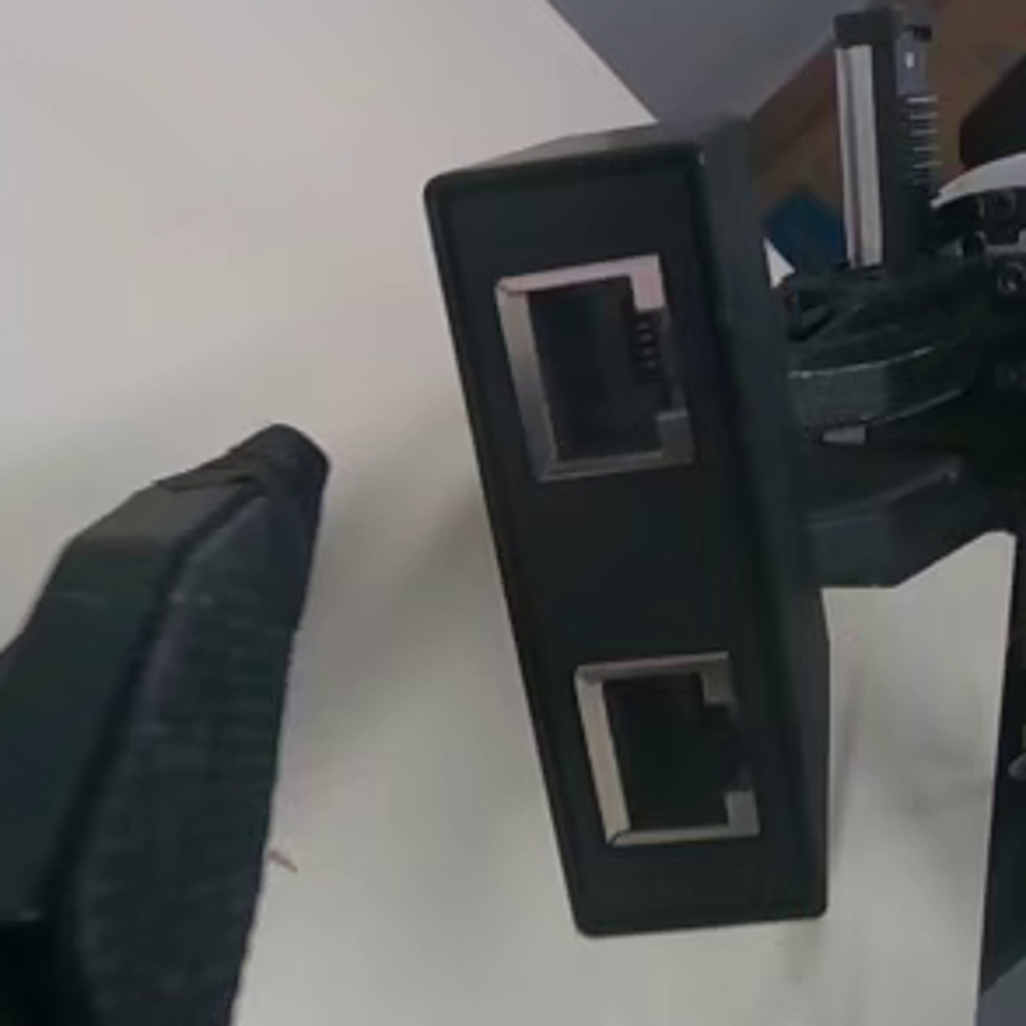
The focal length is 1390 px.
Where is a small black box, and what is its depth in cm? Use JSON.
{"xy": [597, 257], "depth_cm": 10.7}
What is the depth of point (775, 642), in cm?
10.9
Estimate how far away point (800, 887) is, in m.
0.117
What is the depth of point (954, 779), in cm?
44.1
